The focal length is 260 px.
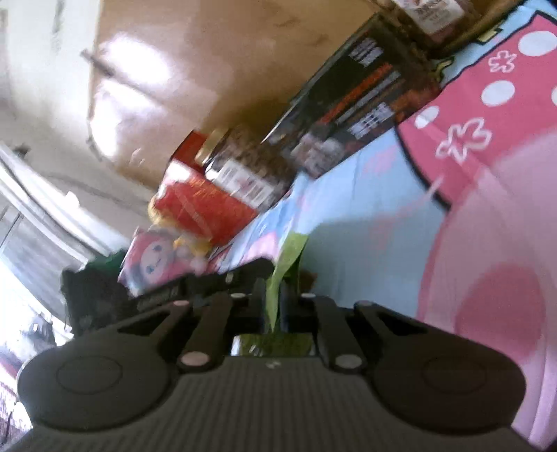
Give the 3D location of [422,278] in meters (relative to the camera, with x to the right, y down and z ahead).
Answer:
(0.075, 0.027, 0.110)

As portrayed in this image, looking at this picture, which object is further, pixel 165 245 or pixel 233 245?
pixel 165 245

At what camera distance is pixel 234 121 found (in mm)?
490

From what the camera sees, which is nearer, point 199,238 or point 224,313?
point 224,313

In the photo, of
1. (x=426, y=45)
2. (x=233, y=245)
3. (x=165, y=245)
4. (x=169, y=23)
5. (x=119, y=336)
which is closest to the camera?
(x=119, y=336)

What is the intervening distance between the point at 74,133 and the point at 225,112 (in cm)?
58.7

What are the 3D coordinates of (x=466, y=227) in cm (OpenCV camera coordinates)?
(9.4, 0.2, 9.9)

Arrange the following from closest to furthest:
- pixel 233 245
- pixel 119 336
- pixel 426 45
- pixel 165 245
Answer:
pixel 119 336 < pixel 426 45 < pixel 233 245 < pixel 165 245

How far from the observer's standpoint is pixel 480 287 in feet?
0.258

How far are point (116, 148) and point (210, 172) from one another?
43.9 cm

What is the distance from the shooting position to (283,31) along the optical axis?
12.58 inches

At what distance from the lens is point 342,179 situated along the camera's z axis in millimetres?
253

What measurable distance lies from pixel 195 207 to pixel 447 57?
49.3cm

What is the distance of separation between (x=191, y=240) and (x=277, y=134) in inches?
17.24

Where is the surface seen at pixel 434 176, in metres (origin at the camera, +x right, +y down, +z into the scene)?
(0.101, -0.029, 0.135)

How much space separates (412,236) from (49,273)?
2.344 metres

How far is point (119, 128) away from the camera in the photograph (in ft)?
1.893

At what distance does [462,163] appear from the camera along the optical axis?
0.117 metres

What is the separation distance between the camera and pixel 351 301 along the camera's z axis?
149mm

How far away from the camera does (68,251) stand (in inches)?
43.90

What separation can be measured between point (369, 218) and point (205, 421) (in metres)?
0.169

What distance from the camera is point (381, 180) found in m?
0.188

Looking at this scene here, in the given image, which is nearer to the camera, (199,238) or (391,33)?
(391,33)
